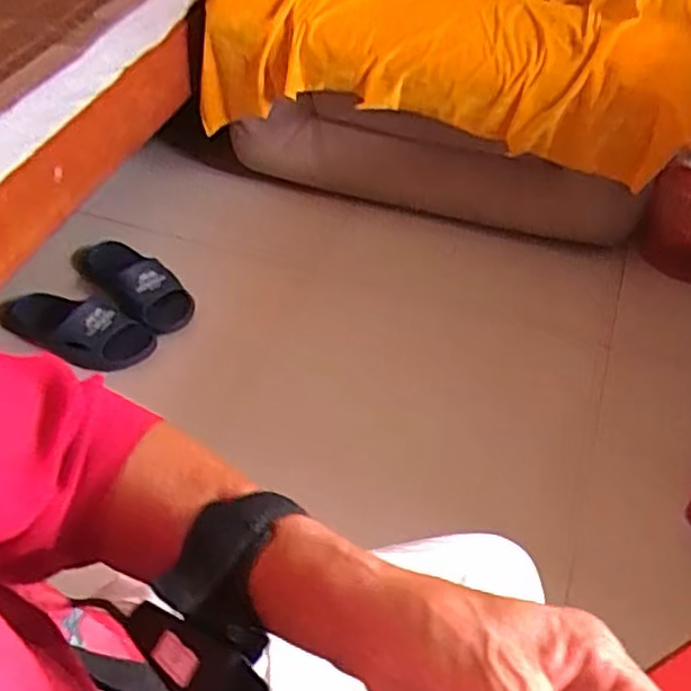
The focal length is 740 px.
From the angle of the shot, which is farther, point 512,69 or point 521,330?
point 521,330

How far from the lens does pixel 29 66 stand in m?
1.26

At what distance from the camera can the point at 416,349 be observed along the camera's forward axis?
1.55 m

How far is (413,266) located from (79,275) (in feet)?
2.31

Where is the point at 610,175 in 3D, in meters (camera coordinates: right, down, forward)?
(0.529, -0.340, 1.464)

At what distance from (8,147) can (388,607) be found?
1.07 metres

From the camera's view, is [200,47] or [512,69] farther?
[200,47]

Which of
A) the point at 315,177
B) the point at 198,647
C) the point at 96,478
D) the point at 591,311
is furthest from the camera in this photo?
the point at 315,177

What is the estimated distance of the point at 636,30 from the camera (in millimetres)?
1311

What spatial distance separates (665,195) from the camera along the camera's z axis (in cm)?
144.1

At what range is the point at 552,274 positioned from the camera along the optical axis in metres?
1.61

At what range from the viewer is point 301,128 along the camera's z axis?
1.62 metres

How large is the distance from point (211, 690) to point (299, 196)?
59.91 inches

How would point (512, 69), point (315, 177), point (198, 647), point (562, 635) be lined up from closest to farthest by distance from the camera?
point (562, 635) → point (198, 647) → point (512, 69) → point (315, 177)

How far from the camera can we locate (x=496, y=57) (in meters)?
1.41

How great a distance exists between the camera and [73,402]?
370 millimetres

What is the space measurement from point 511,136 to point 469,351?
437 mm

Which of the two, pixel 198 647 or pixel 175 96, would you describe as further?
pixel 175 96

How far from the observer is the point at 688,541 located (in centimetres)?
118.5

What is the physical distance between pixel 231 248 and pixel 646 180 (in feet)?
2.92

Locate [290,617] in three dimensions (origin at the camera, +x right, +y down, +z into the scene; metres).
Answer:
(-0.023, 0.117, 0.317)

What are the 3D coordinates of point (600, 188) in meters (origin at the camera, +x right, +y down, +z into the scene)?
(0.517, -0.318, 1.487)

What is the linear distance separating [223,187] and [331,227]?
29.2 cm
